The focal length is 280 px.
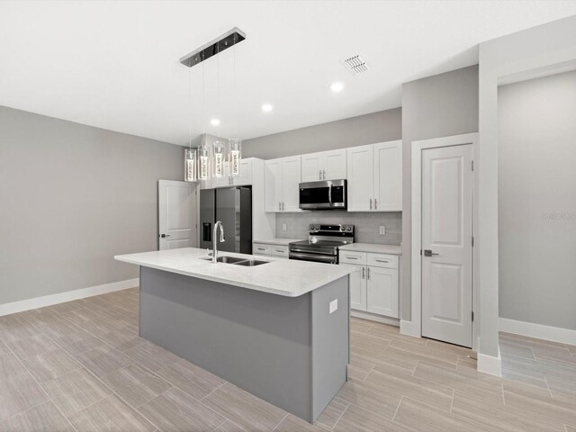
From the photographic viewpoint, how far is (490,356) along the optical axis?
2.43m

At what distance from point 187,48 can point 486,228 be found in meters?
3.10

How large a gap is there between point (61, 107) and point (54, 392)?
3.63 m

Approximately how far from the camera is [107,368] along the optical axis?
252 cm

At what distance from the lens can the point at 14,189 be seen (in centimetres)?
398

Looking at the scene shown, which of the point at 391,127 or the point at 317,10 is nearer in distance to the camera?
the point at 317,10

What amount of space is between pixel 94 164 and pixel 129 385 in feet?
13.0

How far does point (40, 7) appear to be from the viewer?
204cm

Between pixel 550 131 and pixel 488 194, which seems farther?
pixel 550 131

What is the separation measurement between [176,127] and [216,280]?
373 cm

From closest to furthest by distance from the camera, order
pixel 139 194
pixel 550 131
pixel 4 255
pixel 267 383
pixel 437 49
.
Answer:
1. pixel 267 383
2. pixel 437 49
3. pixel 550 131
4. pixel 4 255
5. pixel 139 194

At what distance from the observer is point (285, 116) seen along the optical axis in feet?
14.4

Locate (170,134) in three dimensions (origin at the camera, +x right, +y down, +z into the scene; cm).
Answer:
(-221, -153, 529)

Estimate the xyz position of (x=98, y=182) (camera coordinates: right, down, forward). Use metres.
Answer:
(-3.27, -0.58, 4.86)

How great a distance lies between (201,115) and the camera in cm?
432

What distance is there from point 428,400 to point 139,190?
544 centimetres

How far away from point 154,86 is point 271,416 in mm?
3520

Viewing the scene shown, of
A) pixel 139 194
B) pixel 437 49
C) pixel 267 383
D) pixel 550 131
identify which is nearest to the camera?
pixel 267 383

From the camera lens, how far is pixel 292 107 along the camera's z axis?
402cm

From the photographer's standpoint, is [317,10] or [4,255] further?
[4,255]

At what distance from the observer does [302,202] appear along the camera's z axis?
4500 millimetres

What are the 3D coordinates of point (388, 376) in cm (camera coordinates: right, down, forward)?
(85, 137, 239)

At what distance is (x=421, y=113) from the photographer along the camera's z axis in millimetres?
3125
